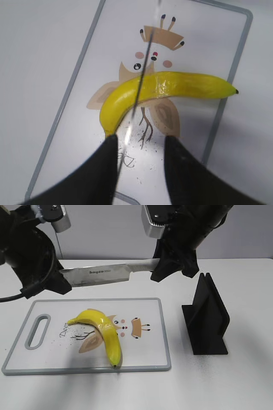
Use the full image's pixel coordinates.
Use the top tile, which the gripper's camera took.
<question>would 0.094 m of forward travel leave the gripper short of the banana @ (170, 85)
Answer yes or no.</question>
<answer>yes</answer>
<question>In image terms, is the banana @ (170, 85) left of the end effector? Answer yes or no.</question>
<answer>no</answer>
